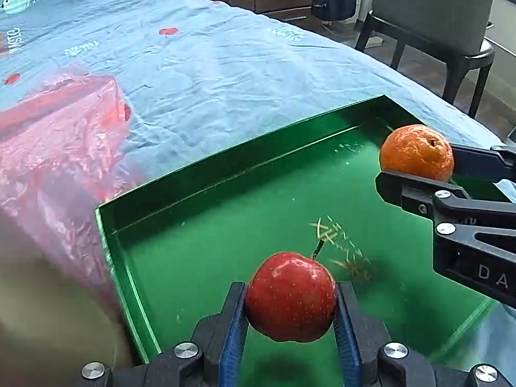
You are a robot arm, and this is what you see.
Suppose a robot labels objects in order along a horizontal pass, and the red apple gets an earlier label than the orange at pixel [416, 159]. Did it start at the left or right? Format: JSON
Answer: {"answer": "left"}
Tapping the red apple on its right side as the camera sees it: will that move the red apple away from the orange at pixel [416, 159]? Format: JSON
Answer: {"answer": "yes"}
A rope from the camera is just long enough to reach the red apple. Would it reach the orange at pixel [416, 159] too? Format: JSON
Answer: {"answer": "no"}
